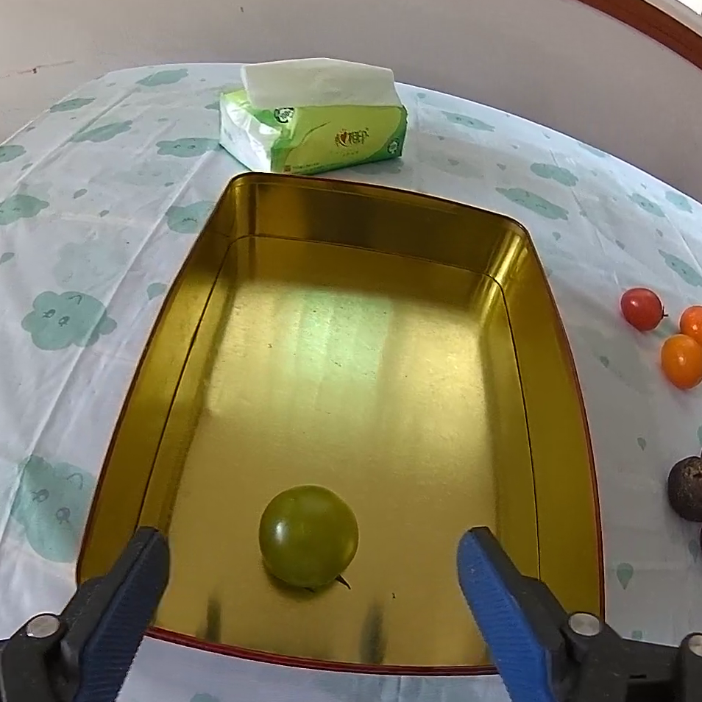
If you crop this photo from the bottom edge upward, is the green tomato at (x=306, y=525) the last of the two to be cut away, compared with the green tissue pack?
no
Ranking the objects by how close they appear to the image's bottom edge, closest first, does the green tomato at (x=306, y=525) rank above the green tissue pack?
yes
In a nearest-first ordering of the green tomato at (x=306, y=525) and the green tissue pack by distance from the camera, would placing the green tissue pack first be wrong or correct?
wrong
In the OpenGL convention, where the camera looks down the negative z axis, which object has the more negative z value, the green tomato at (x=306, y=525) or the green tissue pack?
the green tissue pack
